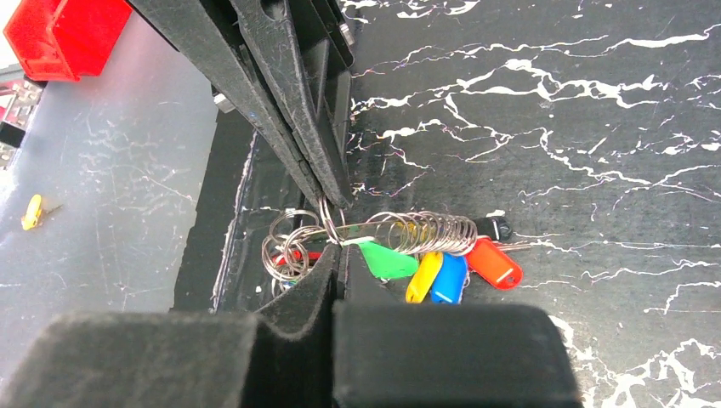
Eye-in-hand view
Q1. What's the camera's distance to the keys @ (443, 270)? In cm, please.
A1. 24.3 centimetres

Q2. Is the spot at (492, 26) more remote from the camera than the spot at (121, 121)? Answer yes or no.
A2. no

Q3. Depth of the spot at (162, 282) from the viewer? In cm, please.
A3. 36.7 centimetres

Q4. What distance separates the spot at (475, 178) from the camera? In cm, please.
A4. 29.5 centimetres

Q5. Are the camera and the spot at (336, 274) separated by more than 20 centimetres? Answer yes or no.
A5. no

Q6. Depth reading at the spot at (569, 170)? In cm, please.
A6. 27.3 centimetres

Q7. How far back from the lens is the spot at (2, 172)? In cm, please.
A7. 54.7 centimetres

